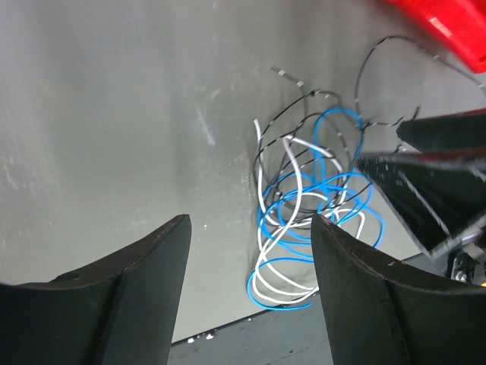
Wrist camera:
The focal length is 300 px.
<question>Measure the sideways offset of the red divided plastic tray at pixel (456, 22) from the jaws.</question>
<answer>Right by 153 millimetres</answer>
